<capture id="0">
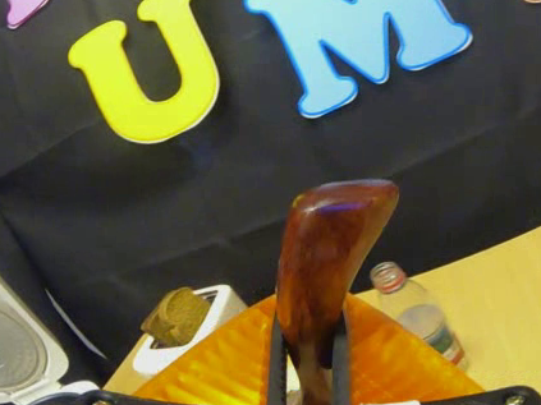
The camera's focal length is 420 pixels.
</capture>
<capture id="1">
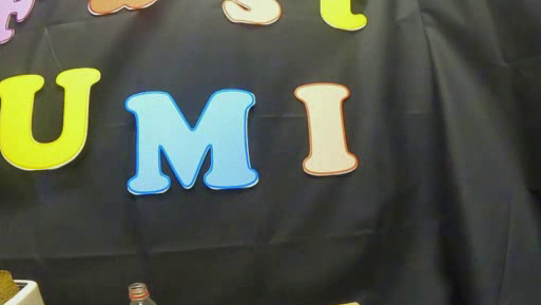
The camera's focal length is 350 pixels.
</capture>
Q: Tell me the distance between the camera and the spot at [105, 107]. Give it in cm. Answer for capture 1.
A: 83.5
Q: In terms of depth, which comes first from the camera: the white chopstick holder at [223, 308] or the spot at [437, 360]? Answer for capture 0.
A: spot at [437, 360]
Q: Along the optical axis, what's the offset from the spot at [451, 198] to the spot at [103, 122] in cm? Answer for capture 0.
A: 11.3
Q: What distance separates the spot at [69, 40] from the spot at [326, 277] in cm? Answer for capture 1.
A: 107.5
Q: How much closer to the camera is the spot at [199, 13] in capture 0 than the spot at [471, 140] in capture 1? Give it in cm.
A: 13.9
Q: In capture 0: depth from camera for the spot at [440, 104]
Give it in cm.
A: 65.4
